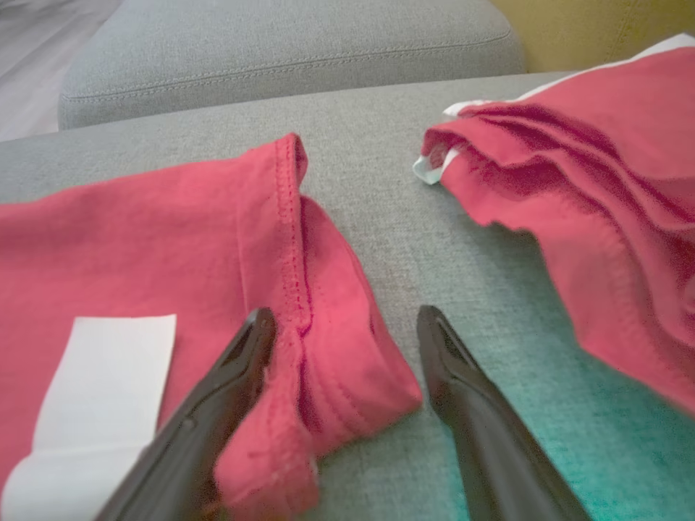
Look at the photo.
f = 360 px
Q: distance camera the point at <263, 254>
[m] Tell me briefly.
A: The depth of the point at <263, 254> is 0.10 m.
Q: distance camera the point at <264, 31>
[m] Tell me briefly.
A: The depth of the point at <264, 31> is 0.39 m.
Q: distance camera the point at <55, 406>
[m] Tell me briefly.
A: The depth of the point at <55, 406> is 0.08 m.
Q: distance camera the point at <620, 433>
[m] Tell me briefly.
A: The depth of the point at <620, 433> is 0.08 m.
